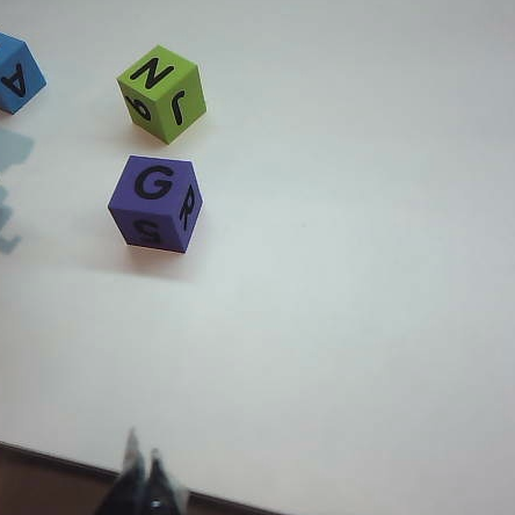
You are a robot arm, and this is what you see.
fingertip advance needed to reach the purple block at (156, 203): 28.0 cm.
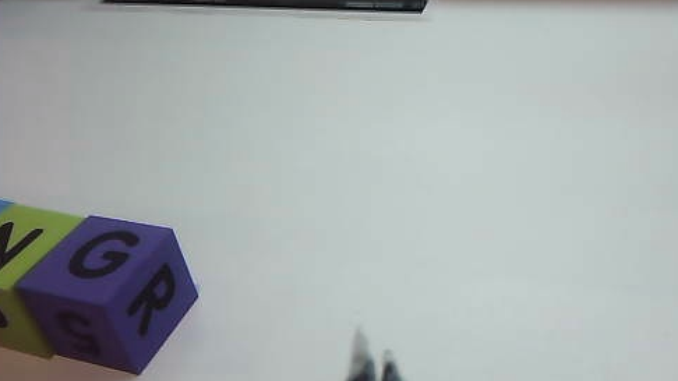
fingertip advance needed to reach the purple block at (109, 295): 13.8 cm.
